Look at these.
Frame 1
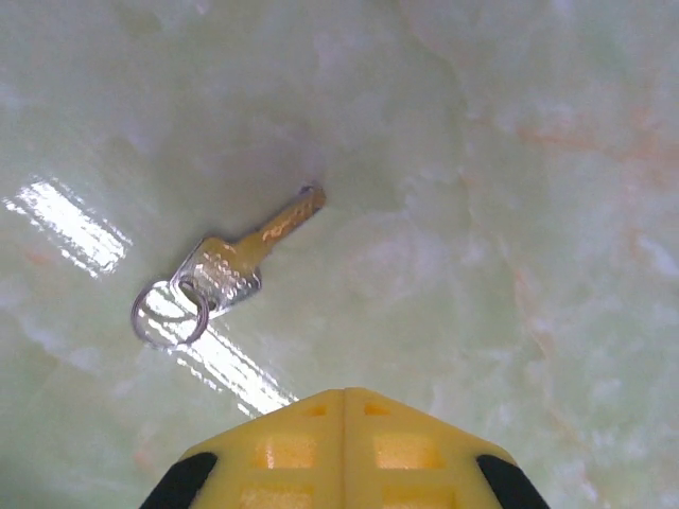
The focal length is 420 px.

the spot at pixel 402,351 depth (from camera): 152 millimetres
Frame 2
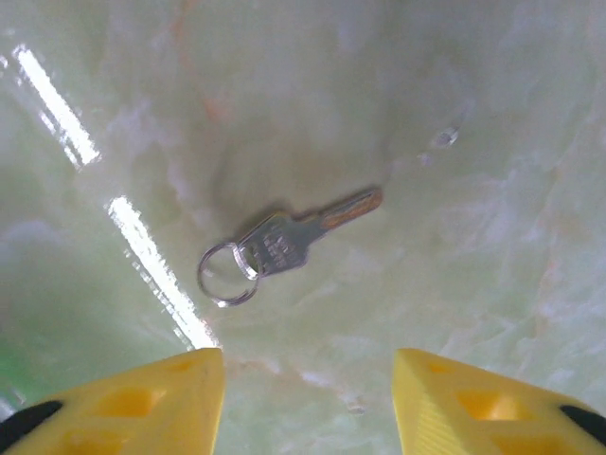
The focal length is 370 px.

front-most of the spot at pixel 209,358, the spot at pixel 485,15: The spot at pixel 209,358
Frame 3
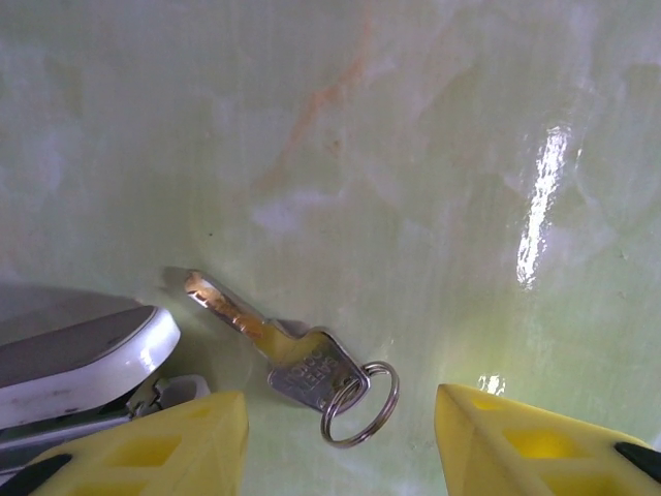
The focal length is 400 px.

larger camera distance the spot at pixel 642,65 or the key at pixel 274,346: The key at pixel 274,346
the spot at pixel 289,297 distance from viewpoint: 98 millimetres
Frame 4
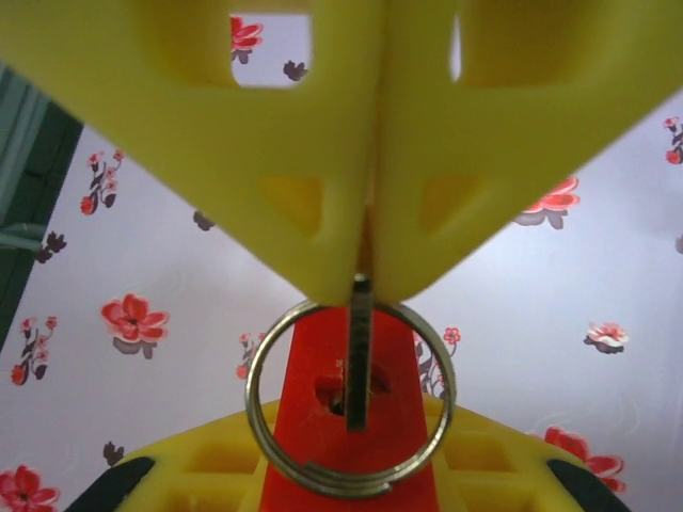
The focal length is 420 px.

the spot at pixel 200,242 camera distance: 624 millimetres
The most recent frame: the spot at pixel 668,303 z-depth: 487 millimetres
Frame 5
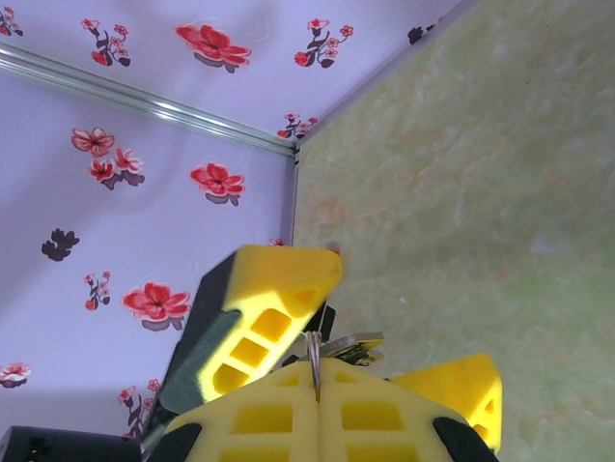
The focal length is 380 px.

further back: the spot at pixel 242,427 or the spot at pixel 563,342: The spot at pixel 563,342
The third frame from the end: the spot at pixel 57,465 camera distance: 62 millimetres
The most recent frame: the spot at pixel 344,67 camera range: 626 millimetres
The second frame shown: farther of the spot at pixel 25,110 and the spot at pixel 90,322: The spot at pixel 90,322
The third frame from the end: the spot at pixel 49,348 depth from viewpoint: 96 millimetres
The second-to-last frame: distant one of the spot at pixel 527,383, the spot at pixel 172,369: The spot at pixel 172,369
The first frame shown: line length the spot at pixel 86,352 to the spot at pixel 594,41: 185 millimetres
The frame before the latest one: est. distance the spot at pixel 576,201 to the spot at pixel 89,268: 713 millimetres
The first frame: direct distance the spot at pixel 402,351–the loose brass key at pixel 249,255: 66 millimetres
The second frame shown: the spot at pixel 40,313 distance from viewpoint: 120 millimetres
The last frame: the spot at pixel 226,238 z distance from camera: 788 millimetres
